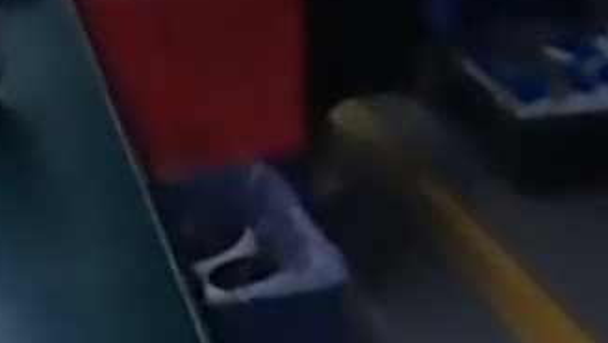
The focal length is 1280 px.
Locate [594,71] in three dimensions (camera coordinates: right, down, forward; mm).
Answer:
(545, -188, 2420)

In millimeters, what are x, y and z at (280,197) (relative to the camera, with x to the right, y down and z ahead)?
(-30, 34, 1657)

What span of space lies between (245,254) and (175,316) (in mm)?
1203

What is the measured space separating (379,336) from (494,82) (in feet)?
2.926

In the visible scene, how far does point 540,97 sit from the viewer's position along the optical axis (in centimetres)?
233.3

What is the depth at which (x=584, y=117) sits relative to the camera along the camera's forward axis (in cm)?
241.0

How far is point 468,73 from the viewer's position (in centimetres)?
241.2

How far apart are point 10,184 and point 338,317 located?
34.57 inches

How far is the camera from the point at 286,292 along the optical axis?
1447mm

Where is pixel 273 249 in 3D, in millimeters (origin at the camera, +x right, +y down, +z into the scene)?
(-41, 104, 1715)

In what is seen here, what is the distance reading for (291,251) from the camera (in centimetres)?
170.3

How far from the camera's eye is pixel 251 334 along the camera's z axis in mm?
1470

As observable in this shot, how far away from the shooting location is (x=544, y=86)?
2.332 m

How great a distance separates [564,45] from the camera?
7.460 ft

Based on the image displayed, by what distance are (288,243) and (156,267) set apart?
1.156 m

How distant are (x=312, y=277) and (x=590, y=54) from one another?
1091 mm

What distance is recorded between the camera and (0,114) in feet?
2.380

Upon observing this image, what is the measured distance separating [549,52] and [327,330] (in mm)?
965
